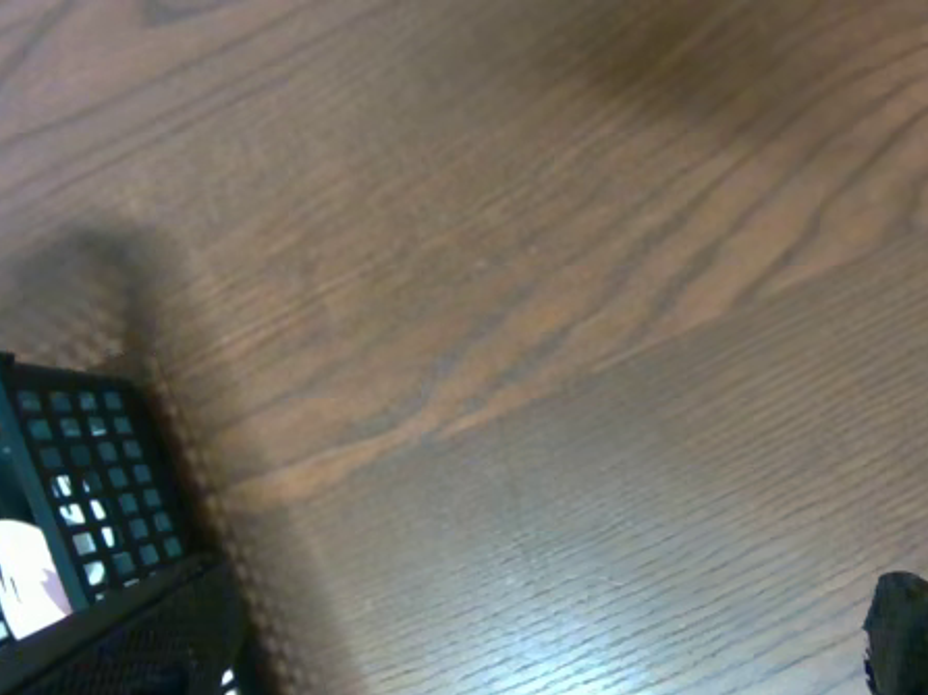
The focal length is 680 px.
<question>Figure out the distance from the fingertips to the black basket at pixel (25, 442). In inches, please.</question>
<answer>10</answer>
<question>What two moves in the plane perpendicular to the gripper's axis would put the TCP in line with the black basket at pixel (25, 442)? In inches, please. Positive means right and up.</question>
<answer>-8, -2</answer>
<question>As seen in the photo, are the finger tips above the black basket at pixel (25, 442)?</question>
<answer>no</answer>
